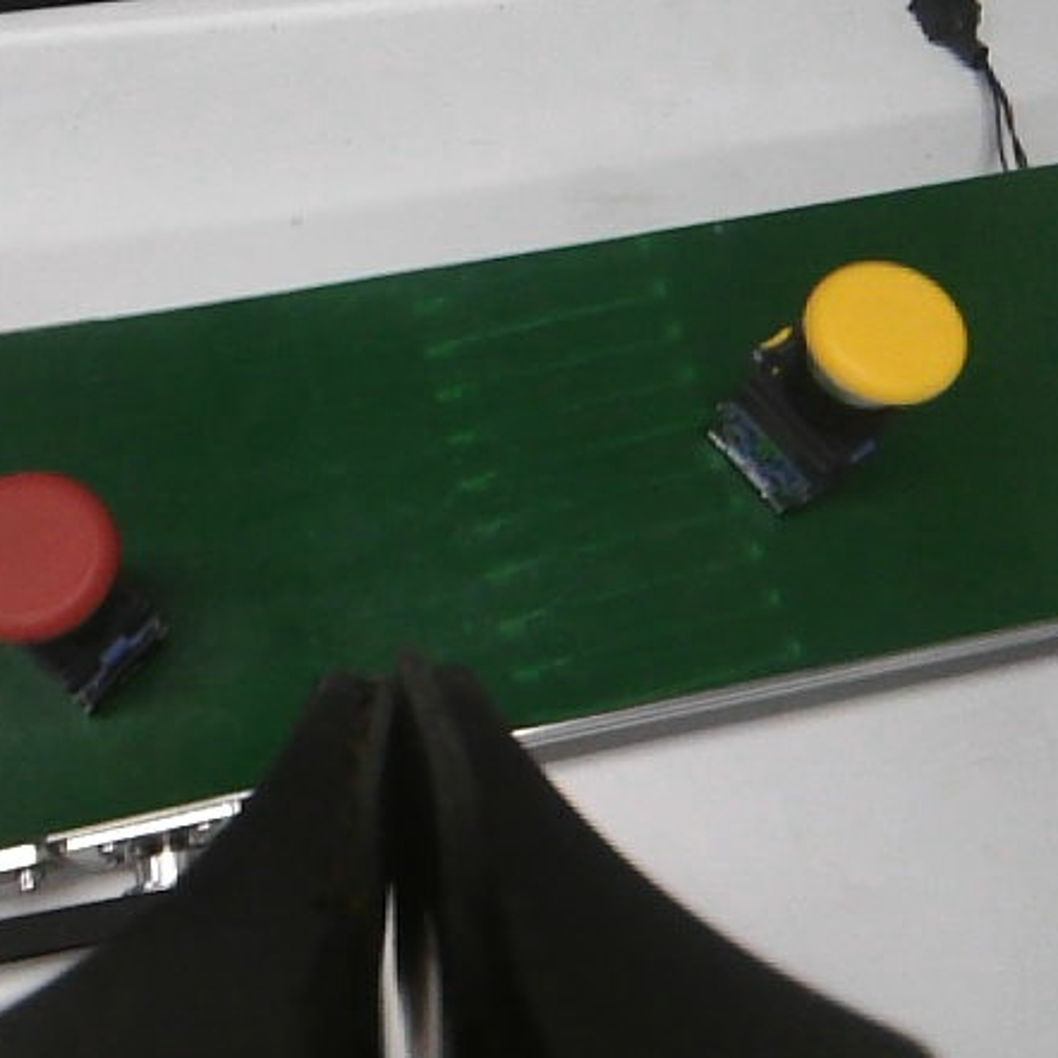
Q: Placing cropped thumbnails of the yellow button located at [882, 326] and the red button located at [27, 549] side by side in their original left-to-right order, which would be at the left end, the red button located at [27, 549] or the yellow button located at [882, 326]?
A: The red button
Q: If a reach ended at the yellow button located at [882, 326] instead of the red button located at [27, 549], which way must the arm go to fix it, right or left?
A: Left
